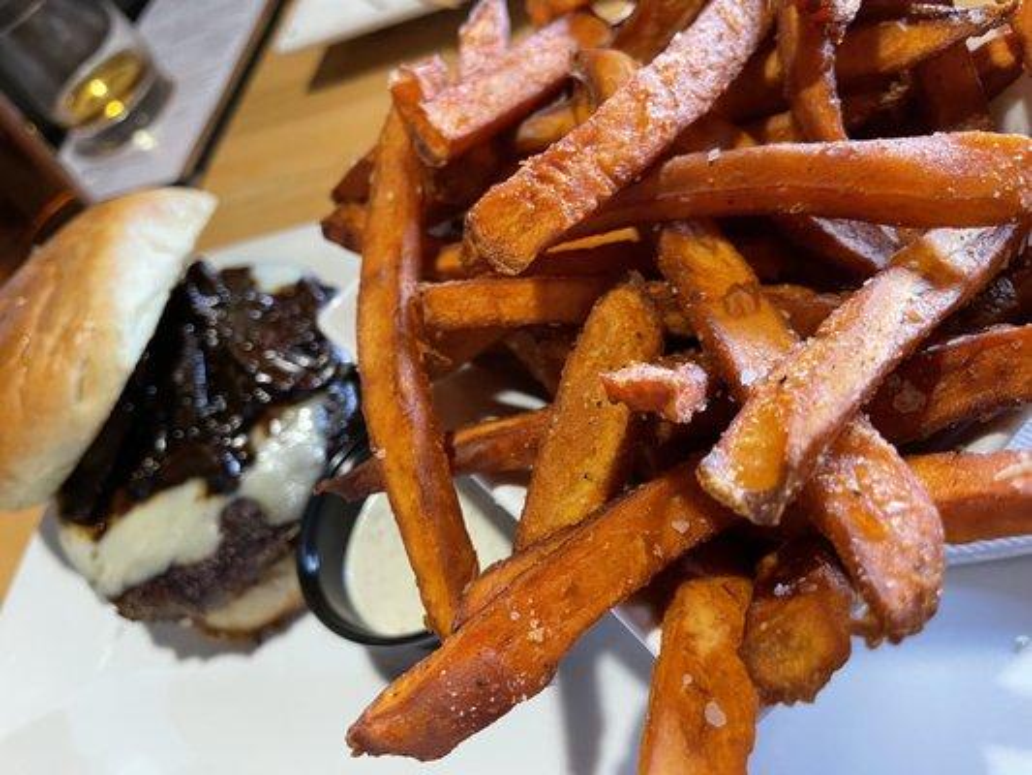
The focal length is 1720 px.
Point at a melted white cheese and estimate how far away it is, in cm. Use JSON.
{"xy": [200, 512], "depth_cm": 47.8}
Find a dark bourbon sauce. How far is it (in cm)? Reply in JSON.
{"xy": [210, 390], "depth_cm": 49.7}
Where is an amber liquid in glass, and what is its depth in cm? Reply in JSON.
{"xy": [103, 90], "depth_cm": 72.8}
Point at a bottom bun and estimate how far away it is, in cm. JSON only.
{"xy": [258, 605], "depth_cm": 48.6}
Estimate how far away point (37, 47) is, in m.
0.72
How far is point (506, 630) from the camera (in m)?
0.34
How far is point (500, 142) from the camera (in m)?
0.41
